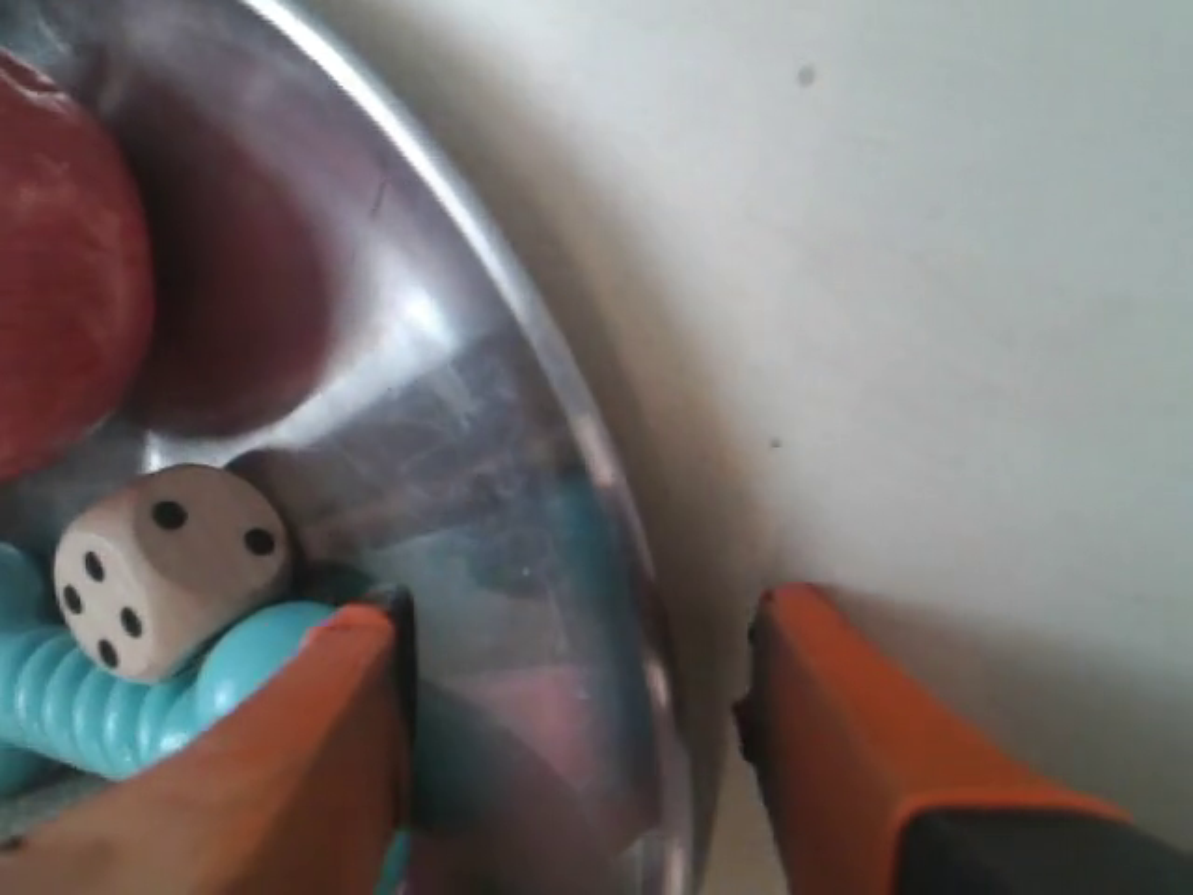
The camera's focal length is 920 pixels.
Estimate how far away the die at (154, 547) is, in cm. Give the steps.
True size ≈ 2.6 cm
Endpoints: (115, 494), (217, 632)
Size in the image = √((217 - 115)² + (632 - 494)²) = 172 px
Depth = focal length · true size / size in the image = 920 · 2.6 / 172 = 13.9 cm
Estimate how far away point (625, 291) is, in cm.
12.1
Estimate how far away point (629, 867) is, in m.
0.14
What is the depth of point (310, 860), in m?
0.08
